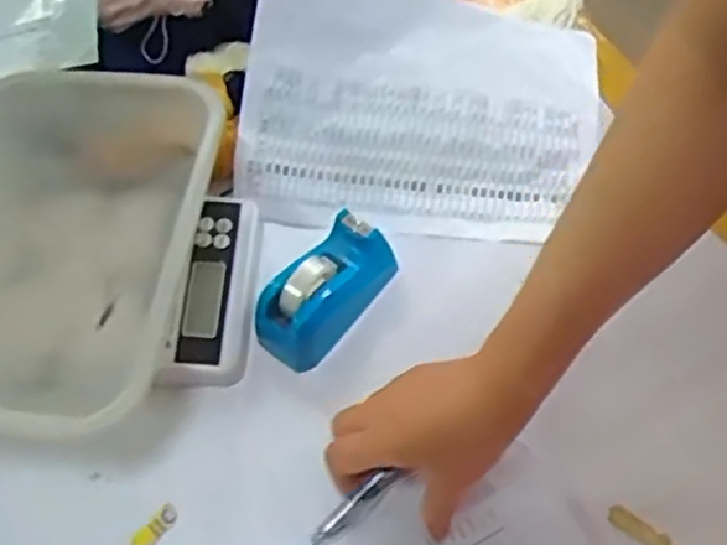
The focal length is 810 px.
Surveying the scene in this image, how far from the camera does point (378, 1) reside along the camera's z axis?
679 millimetres

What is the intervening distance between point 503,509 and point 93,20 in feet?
1.697

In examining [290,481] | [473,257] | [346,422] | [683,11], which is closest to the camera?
[683,11]

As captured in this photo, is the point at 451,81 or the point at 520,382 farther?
the point at 451,81

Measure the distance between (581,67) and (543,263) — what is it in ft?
1.032

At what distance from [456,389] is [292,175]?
0.265 metres

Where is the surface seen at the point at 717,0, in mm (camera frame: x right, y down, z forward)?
(164, -126, 379)

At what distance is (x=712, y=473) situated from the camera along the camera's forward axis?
53.4 cm

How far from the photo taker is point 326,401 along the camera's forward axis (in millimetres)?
596

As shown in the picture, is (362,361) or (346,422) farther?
(362,361)

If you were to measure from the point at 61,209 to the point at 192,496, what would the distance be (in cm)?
24.7

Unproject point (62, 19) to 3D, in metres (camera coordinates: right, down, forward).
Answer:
(-0.260, -0.218, 0.689)

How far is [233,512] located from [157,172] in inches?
10.97

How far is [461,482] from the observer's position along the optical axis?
488mm

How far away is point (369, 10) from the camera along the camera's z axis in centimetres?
67.6

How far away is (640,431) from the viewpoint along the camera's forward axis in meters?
0.552

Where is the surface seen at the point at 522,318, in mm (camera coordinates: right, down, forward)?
(89, 26, 458)

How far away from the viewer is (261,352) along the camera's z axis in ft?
1.966

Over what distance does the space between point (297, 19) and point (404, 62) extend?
0.314 ft

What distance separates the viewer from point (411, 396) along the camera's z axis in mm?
501

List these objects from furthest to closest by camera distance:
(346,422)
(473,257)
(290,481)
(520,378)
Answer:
(473,257), (290,481), (346,422), (520,378)

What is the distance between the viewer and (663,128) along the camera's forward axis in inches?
15.79

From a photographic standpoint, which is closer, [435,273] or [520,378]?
[520,378]
